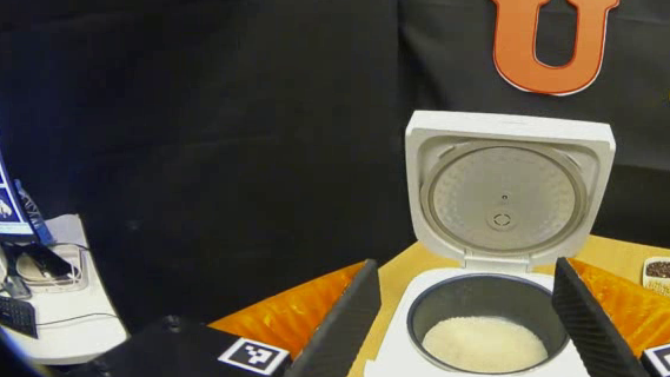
camera range gap the spot at column 214, row 233 over the spot at column 574, row 61	262 millimeters.
direct distance the spot at column 617, row 138–the spot at column 459, row 337	590 millimeters.
real distance the spot at column 574, row 61 to the spot at column 665, row 150	312 millimeters.
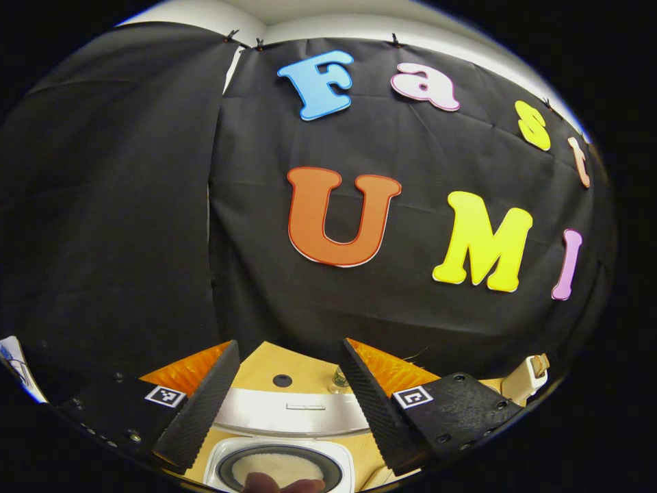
camera range gap the spot at column 269, row 122 over the spot at column 392, row 109	74 millimeters.
direct distance the spot at column 291, row 254–the spot at column 392, row 109	567 millimeters.
real distance the spot at column 324, row 338 to the spot at column 261, row 165	623 millimeters.
